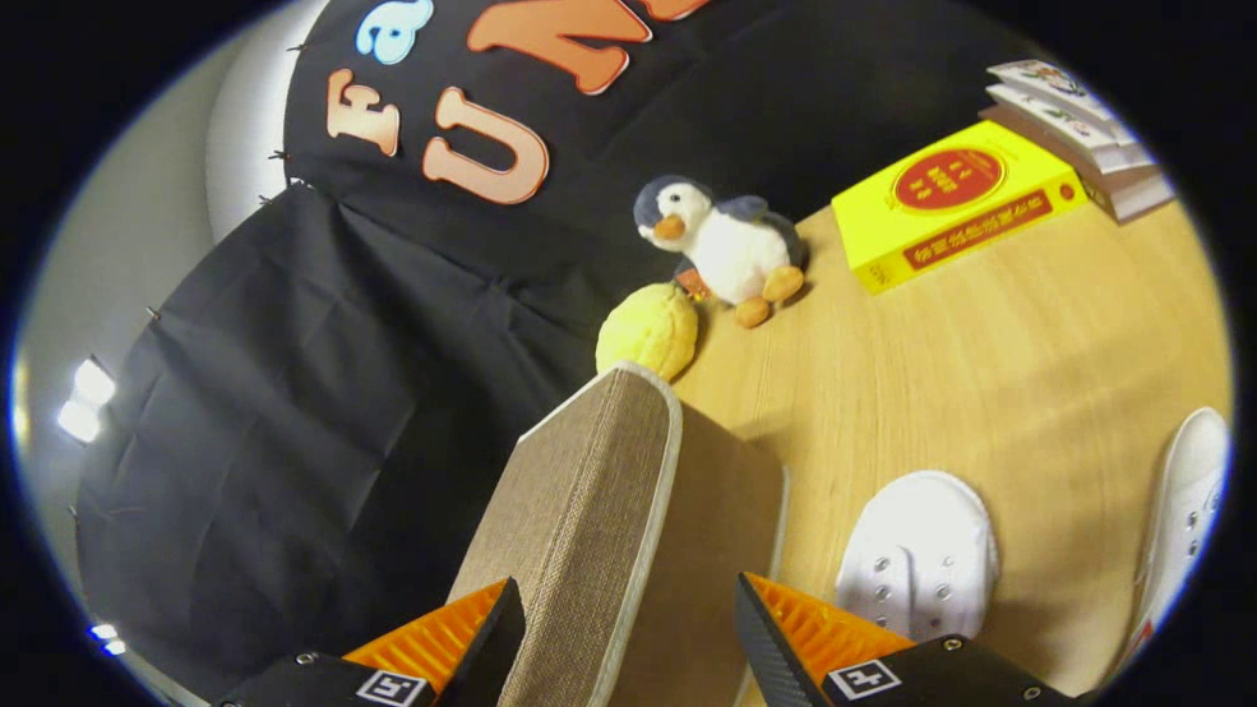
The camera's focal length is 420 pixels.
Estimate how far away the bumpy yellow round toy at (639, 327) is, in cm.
57.5
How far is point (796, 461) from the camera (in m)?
0.318
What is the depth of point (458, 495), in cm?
101.7
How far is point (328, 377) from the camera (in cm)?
89.3
